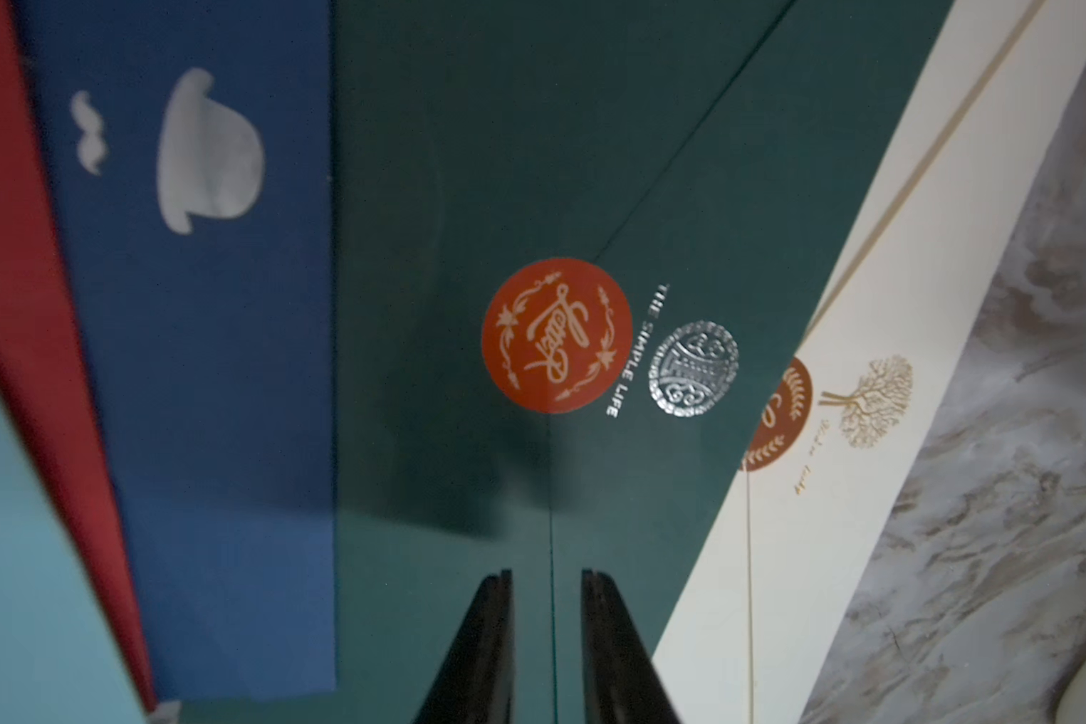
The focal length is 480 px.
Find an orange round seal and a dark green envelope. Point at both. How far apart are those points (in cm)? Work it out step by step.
Orange round seal: at (556, 323), depth ≈ 10.0 cm
Dark green envelope: at (627, 74), depth ≈ 8.8 cm
Difference in the image plane ≈ 4.5 cm
Depth difference = 10.0 − 8.8 = 1.2 cm
Total distance = √(difference in the image plane² + depth difference²) = √(4.5² + 1.2²) = 4.7 cm
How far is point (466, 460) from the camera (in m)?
0.105
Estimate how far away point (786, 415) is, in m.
0.130
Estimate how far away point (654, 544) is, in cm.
12.5
